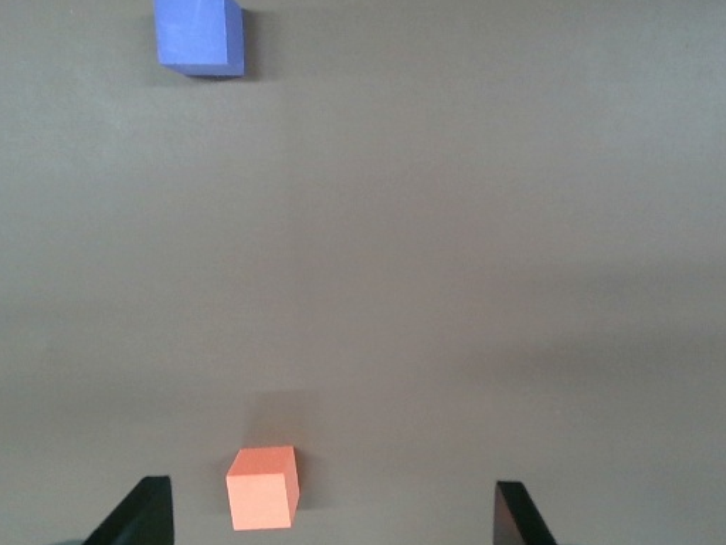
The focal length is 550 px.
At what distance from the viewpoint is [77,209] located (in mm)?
564

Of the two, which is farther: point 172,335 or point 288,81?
point 172,335

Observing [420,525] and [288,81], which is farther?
[420,525]

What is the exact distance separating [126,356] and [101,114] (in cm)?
25.1

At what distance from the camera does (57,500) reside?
62.9 cm

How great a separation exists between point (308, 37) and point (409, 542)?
0.559 metres

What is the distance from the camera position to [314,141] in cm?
54.5

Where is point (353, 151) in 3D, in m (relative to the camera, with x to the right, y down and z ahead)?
(-0.009, -0.119, 0.546)

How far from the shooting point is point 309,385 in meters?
0.594

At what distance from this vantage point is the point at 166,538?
0.483 feet

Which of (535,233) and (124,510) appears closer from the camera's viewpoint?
(124,510)

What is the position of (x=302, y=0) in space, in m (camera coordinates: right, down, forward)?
(-0.056, -0.254, 0.521)

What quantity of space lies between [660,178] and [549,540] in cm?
52.2

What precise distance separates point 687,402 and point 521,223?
276 mm

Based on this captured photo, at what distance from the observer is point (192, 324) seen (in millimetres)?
584

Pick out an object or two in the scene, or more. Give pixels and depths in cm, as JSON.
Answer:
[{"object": "purple block", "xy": [197, 29], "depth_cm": 47.2}, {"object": "orange block", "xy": [261, 486], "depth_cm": 55.6}]

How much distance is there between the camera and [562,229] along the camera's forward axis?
0.555 meters

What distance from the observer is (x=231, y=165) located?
55.2 cm
